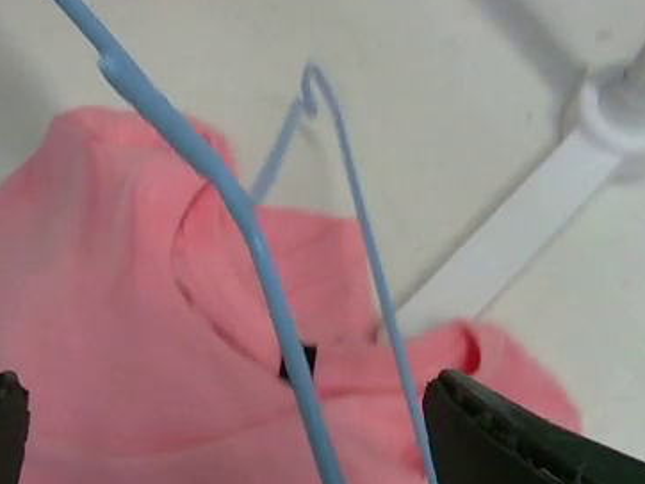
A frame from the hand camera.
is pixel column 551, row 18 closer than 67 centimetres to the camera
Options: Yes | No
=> Yes
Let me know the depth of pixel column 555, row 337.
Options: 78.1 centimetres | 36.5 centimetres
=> 36.5 centimetres
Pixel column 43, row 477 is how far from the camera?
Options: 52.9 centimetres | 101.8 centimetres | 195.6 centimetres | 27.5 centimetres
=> 27.5 centimetres
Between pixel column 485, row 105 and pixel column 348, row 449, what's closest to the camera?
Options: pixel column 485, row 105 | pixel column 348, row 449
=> pixel column 348, row 449
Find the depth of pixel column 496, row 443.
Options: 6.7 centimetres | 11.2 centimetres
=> 11.2 centimetres
